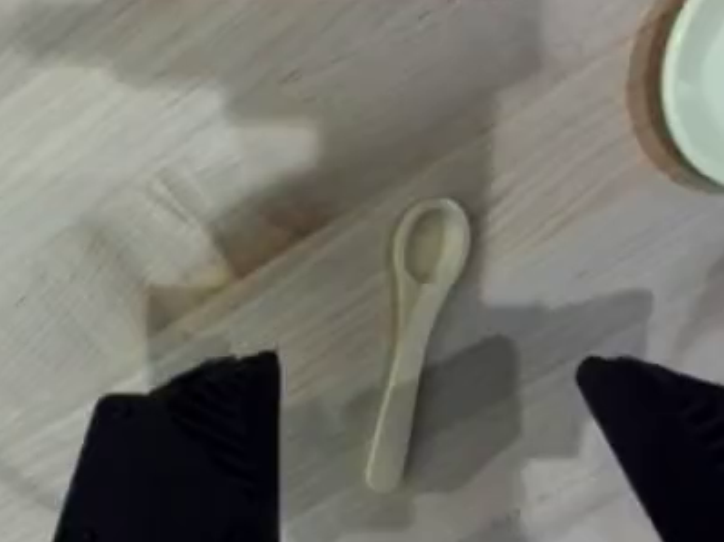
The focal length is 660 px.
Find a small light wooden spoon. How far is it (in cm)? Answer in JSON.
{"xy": [430, 239], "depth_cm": 23.1}
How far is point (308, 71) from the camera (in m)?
0.214
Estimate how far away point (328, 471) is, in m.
0.257
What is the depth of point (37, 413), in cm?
24.5
